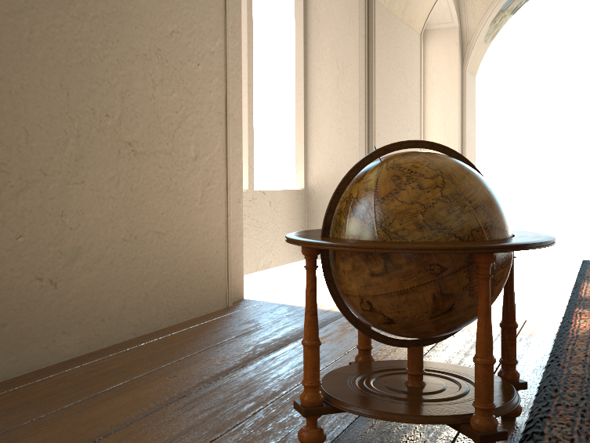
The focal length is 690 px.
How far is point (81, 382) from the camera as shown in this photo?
4.33m

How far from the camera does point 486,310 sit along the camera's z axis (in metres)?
2.90

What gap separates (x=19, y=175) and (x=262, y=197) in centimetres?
554

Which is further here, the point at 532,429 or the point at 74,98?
the point at 74,98

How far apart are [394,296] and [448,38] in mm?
16128

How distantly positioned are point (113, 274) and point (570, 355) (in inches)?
133

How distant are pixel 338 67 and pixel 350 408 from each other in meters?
8.46

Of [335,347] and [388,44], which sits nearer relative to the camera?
[335,347]

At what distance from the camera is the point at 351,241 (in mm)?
3018

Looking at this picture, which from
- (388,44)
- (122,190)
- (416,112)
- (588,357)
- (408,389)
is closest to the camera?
(408,389)

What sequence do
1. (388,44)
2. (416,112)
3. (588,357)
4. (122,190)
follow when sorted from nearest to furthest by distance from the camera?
(588,357), (122,190), (388,44), (416,112)

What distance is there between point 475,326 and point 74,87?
3.79 m

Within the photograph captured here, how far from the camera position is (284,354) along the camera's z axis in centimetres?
505

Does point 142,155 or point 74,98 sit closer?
point 74,98

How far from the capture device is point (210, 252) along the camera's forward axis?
6632mm

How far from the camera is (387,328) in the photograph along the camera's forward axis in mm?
3251

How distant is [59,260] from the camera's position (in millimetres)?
4780

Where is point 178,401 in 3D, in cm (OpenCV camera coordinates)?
(-67, 102, 396)

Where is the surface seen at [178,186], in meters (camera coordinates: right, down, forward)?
(-1.03, -0.31, 6.11)

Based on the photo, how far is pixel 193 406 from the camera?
3866 mm

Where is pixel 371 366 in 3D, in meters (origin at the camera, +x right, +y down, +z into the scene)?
(0.41, 0.79, 3.80)

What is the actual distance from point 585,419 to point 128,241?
3.48 metres

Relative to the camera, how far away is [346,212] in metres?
3.19
